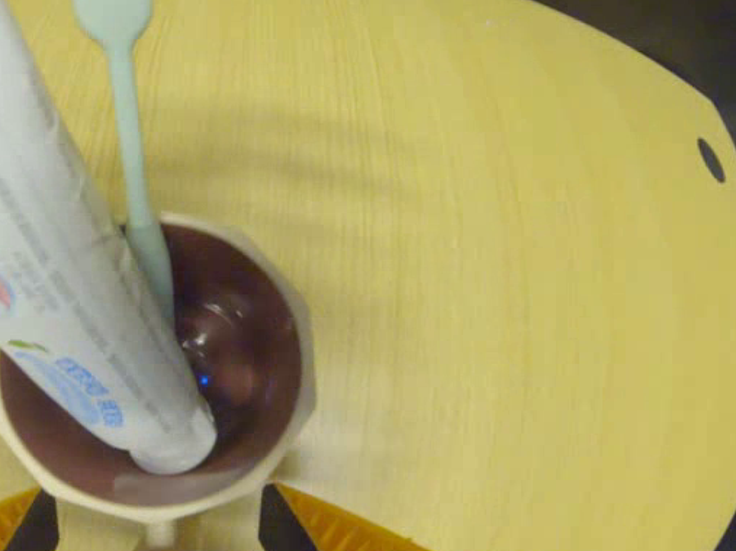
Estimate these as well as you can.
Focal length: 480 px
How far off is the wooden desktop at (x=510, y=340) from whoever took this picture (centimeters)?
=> I'd say 26.2 cm.
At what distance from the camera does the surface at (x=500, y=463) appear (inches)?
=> 9.6 in, roughly.
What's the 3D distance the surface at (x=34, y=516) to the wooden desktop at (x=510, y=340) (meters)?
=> It comes to 0.244 m.
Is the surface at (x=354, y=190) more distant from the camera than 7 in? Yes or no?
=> yes
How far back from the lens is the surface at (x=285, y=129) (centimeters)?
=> 24.4 cm, roughly.
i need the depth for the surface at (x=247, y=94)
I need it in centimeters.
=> Approximately 24.3 cm.
